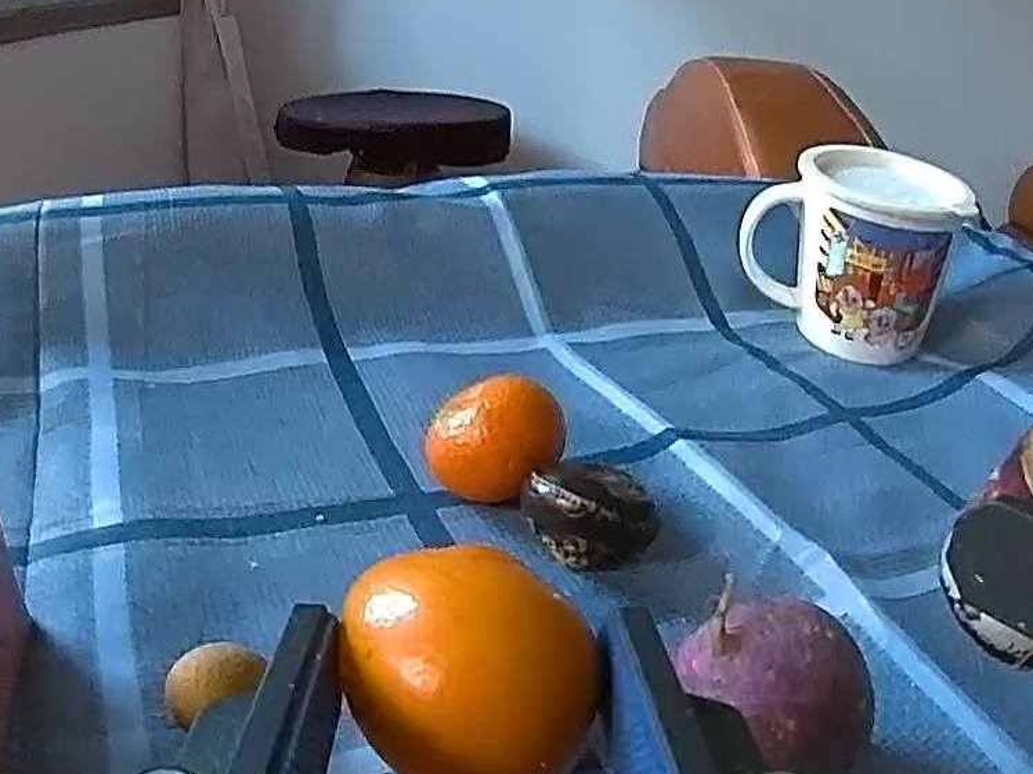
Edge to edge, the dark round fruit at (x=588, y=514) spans 3.6 cm.
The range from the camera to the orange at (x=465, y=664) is 10.3 cm.
